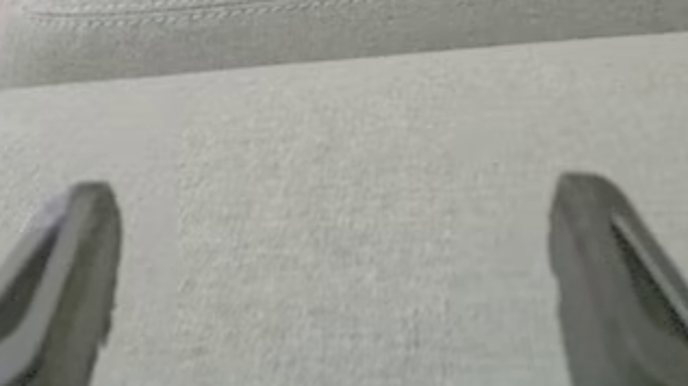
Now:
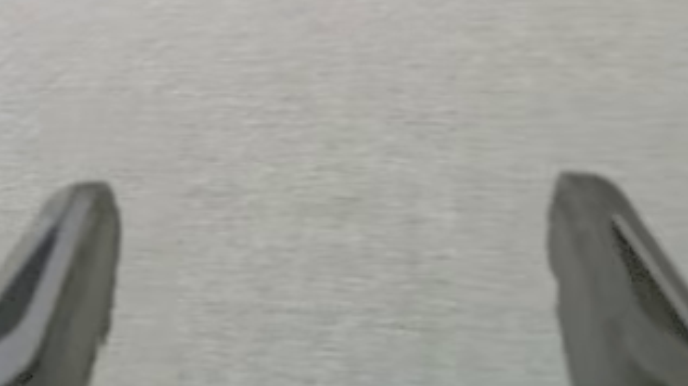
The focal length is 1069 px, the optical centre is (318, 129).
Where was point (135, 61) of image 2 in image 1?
out of view
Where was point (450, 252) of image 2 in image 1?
out of view
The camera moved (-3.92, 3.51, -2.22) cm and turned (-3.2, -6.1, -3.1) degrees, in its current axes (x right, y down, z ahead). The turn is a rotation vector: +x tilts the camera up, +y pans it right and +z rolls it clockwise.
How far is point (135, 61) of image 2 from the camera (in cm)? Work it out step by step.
In image 1: out of view, so can't triangulate
Estimated depth ≈ 31.2 cm
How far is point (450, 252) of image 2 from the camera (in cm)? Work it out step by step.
In image 1: out of view, so can't triangulate
Estimated depth ≈ 22.0 cm
